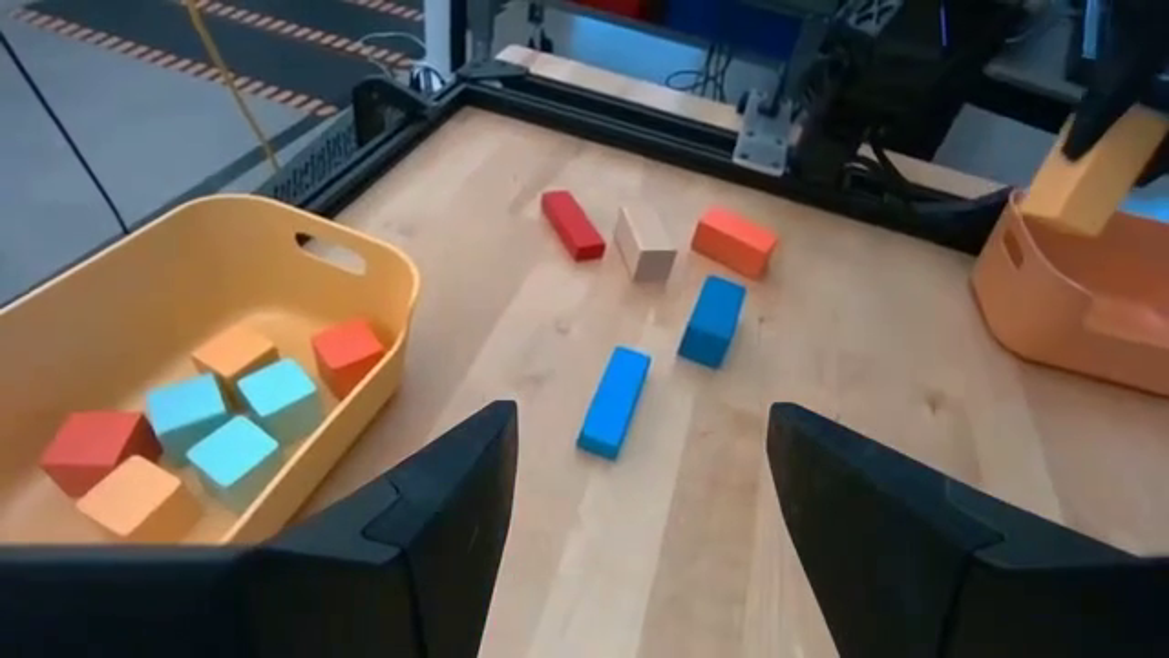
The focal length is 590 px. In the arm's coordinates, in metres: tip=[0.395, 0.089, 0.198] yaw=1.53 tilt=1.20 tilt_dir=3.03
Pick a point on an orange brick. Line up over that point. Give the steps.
Orange brick: pixel (733, 238)
Going straight down, the gripper lands: below the image
Offset right in the image ≈ 0.130 m
Offset up in the image ≈ 0.334 m
Image right, in the arm's axes = (cos(yaw), sin(yaw)) = (cos(1.53), sin(1.53)) = (0.041, 0.999)
Image up, in the arm's axes = (-sin(yaw), cos(yaw)) = (-0.999, 0.041)
Move = offset right × image right + offset up × image up = 0.130 × (0.041, 0.999) + 0.334 × (-0.999, 0.041) = (-0.328, 0.144) m
Target = tip + move = (0.395, 0.089) + (-0.328, 0.144) = (0.067, 0.233) m
Length of the move = √((-0.328)² + 0.144²) = 0.358 m
Already lined up (within 0.02 m)? 0.358 ≥ 0.02, so no
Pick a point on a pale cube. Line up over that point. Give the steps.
Pale cube: pixel (643, 238)
Going straight down, the gripper lands: below the image
Offset right in the image ≈ 0.055 m
Offset up in the image ≈ 0.316 m
Image right, in the arm's axes = (cos(yaw), sin(yaw)) = (cos(1.53), sin(1.53)) = (0.041, 0.999)
Image up, in the arm's axes = (-sin(yaw), cos(yaw)) = (-0.999, 0.041)
Move = offset right × image right + offset up × image up = 0.055 × (0.041, 0.999) + 0.316 × (-0.999, 0.041) = (-0.313, 0.068) m
Target = tip + move = (0.395, 0.089) + (-0.313, 0.068) = (0.082, 0.157) m
Length of the move = √((-0.313)² + 0.068²) = 0.320 m
Already lined up (within 0.02 m)? 0.320 ≥ 0.02, so no
